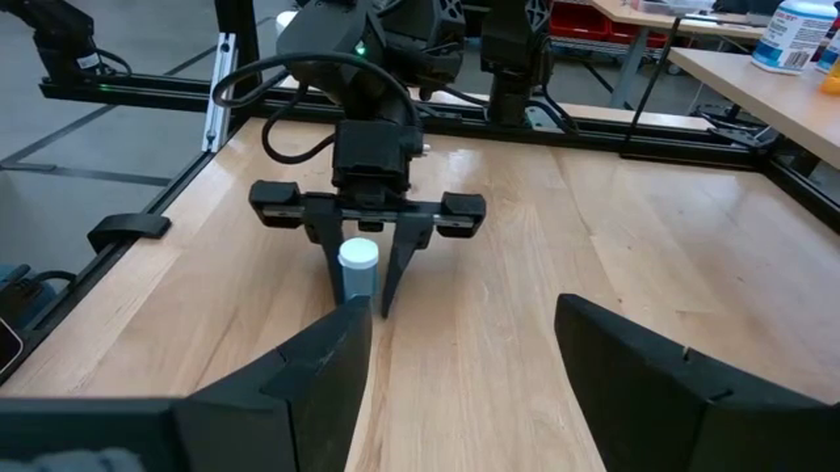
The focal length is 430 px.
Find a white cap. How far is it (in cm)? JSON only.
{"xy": [360, 249], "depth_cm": 29.0}
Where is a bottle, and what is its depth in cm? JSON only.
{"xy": [782, 54], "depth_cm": 43.1}
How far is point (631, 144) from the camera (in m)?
0.59
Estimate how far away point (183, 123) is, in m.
2.48
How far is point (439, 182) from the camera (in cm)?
49.0
